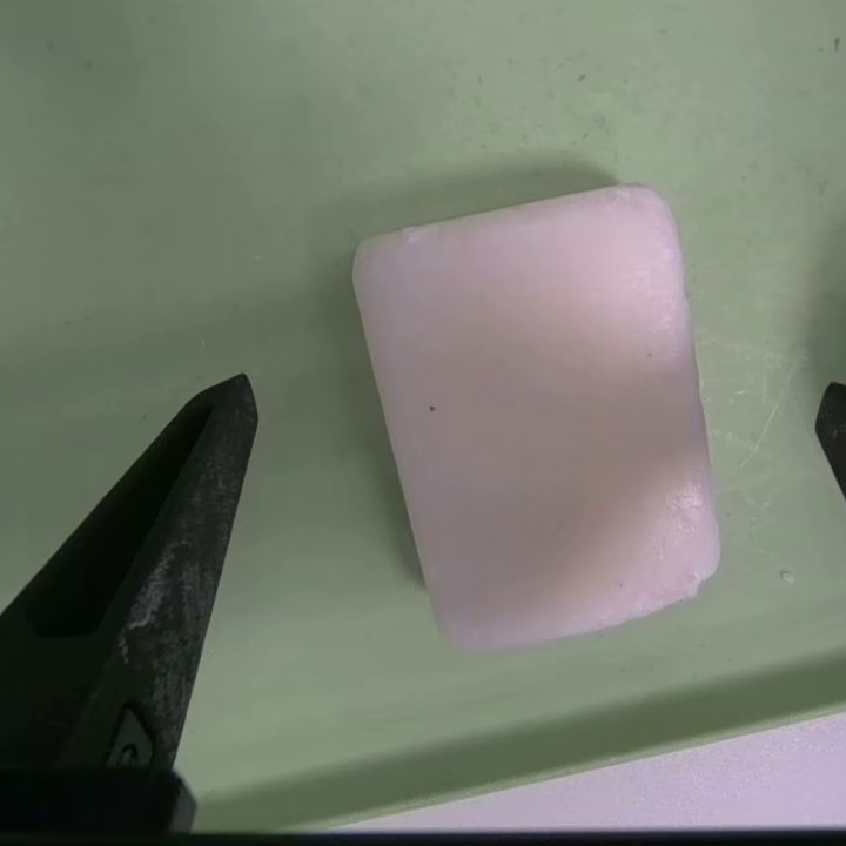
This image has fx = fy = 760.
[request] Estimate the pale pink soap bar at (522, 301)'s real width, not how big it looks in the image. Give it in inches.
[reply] 2.3 inches.
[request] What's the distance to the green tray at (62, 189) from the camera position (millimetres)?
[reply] 153 millimetres.
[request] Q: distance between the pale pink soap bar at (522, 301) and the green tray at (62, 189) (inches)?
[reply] 3.8 inches.
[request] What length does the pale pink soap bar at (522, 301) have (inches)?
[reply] 3.3 inches.
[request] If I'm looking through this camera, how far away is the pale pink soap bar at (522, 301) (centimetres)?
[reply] 13.6 centimetres.
